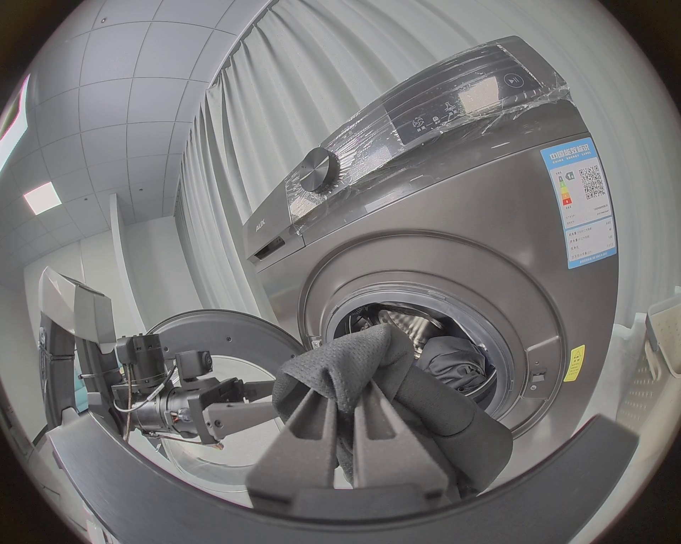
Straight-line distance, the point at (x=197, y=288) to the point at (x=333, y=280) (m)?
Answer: Roughly 4.273 metres.
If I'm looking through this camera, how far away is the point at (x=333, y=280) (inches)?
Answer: It's 11.7 inches away.
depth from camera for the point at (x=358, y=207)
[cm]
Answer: The depth is 21.5 centimetres.
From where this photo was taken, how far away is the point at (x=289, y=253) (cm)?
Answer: Approximately 32.3 centimetres.
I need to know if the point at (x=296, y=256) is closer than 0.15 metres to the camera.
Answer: No.
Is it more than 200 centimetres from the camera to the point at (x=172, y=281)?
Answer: Yes.
